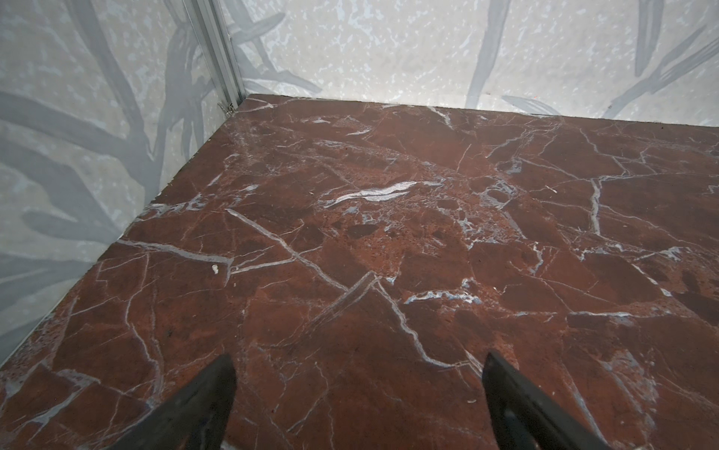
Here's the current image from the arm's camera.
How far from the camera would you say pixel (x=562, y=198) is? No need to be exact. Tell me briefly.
Seen from the camera, pixel (x=562, y=198) lies at a depth of 25 centimetres.
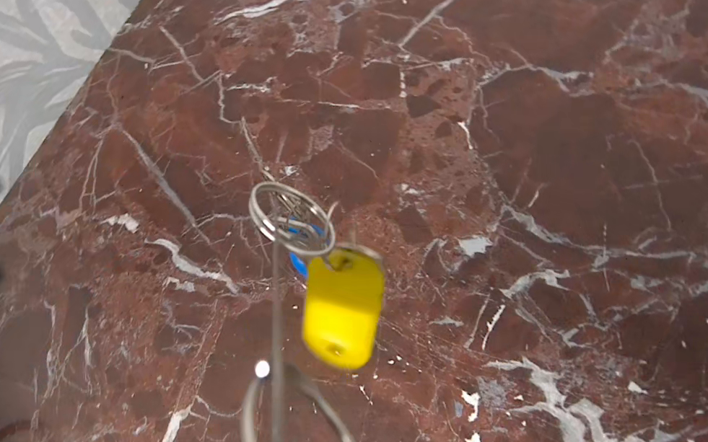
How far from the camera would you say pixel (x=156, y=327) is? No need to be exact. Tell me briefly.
Seen from the camera, pixel (x=156, y=327) lies at a depth of 42 centimetres.
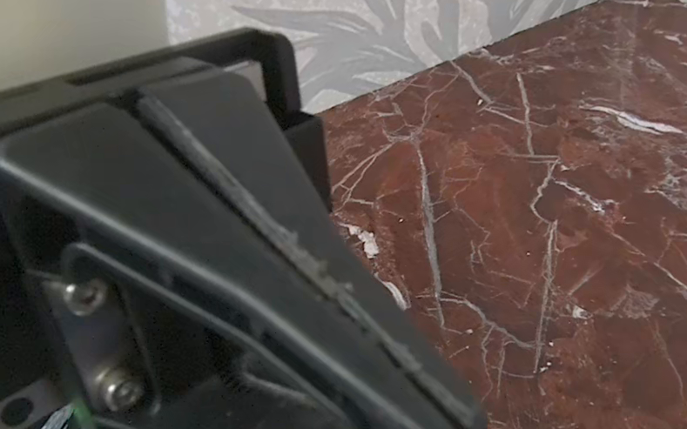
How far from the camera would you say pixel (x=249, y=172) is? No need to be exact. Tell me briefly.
Seen from the camera, pixel (x=249, y=172) lies at a depth of 10 centimetres.
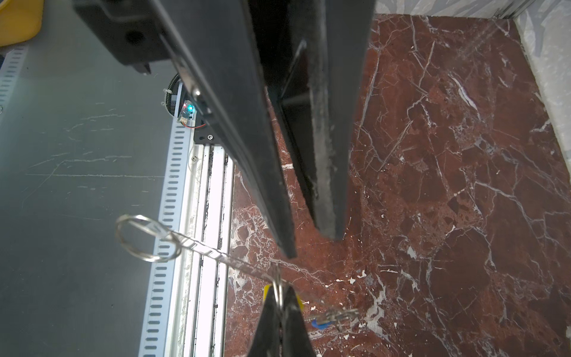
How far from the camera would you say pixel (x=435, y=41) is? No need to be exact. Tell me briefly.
Seen from the camera, pixel (x=435, y=41) lies at a depth of 50 centimetres.
